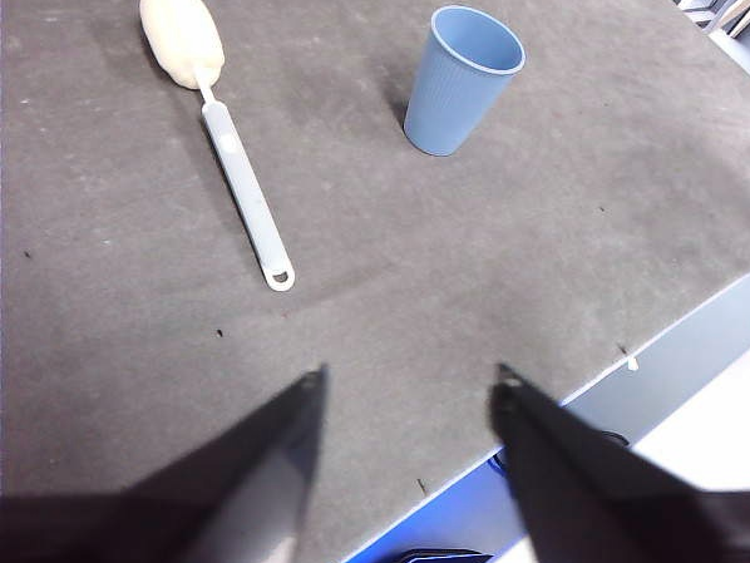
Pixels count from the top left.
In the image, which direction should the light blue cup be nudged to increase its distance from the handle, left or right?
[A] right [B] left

A

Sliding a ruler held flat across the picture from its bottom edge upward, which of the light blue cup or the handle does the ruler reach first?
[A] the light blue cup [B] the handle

B

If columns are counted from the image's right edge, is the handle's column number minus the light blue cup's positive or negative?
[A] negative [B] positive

B

